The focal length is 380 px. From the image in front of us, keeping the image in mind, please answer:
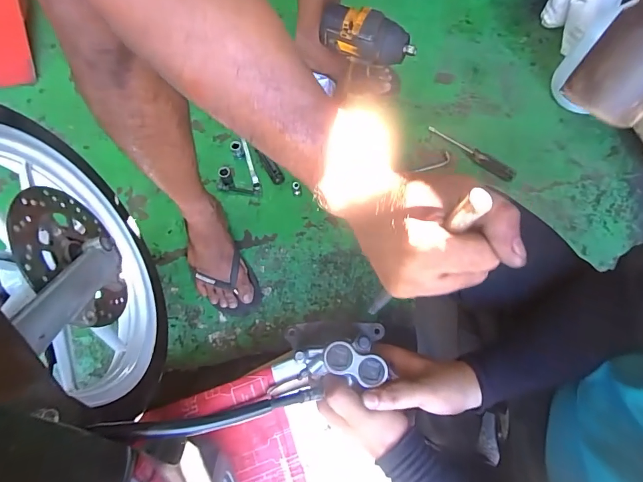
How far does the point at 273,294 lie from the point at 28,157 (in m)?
0.465

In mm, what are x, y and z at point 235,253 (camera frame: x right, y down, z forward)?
(-171, 25, 769)

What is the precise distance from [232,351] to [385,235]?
647 mm

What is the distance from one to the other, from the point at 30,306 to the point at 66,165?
31.5 cm

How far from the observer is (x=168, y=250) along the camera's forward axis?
81.8cm

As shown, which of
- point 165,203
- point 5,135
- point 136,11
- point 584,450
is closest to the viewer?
point 136,11

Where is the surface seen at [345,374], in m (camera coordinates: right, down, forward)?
(0.024, 0.134, 0.381)

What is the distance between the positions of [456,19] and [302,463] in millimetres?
1157

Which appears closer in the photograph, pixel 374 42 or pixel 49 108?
pixel 374 42

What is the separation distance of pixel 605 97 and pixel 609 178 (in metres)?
0.980

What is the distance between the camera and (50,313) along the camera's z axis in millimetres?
379

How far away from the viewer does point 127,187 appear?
0.866 m

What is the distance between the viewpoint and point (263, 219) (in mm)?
830

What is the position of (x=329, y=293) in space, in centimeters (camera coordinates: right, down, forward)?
(1.8, 11.2, 81.5)

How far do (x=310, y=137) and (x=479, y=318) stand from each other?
388 millimetres

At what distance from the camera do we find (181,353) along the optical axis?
80.1cm

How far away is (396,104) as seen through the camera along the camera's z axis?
938mm

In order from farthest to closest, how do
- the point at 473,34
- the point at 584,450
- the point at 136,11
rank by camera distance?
1. the point at 473,34
2. the point at 584,450
3. the point at 136,11

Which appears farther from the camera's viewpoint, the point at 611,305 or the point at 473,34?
the point at 473,34

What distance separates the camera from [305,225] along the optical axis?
826mm

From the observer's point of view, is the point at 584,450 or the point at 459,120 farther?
the point at 459,120

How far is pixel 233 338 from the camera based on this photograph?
0.805 meters

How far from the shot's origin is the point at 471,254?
22.2 cm
